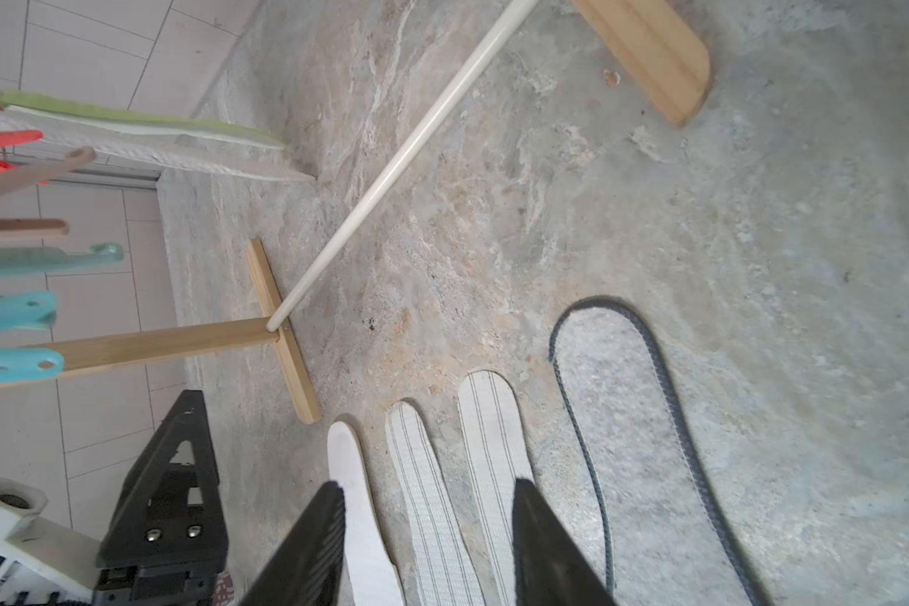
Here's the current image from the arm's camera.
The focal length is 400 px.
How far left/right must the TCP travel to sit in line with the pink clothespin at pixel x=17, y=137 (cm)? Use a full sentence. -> The lateral offset of the pink clothespin at pixel x=17, y=137 from the gripper fingertips is 23.1 centimeters to the left.
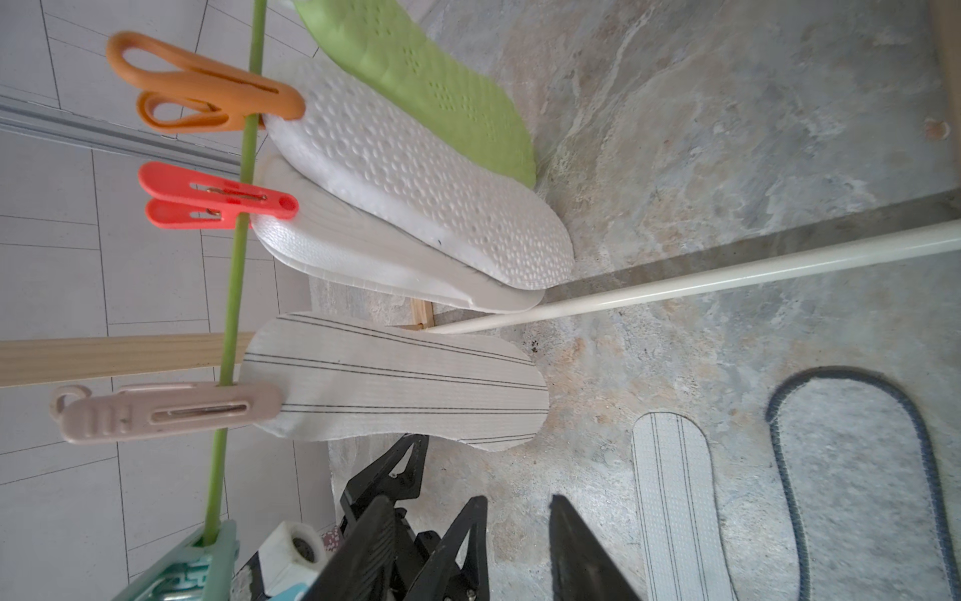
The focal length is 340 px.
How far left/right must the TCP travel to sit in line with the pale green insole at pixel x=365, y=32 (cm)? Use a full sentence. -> The lateral offset of the pale green insole at pixel x=365, y=32 from the gripper fingertips is 4.9 centimeters to the left.
